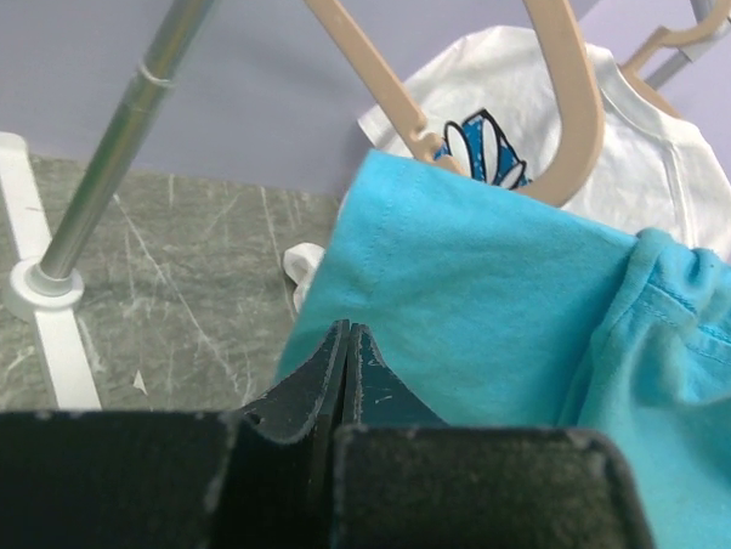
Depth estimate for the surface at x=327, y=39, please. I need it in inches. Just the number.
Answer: 23.8
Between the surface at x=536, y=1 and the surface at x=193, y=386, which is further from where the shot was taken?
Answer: surface at x=193, y=386
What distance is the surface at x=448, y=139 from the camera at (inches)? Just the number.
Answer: 26.4
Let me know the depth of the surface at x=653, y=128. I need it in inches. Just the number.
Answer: 19.4
